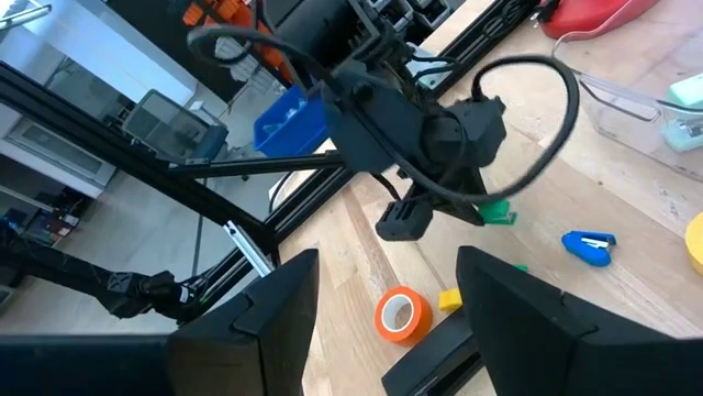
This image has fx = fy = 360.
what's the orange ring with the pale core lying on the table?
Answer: It's a roll of orange tape.
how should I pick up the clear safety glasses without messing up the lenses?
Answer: Grip them gently by the frame or an arm and keep the fingers off the clear lenses.
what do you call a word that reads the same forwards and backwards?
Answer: It's called a palindrome, like "level".
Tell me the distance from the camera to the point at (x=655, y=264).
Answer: I'd estimate 28.8 centimeters.
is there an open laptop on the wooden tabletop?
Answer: No, there's no laptop on the tabletop.
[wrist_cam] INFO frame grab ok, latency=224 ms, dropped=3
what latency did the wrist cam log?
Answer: 224 ms
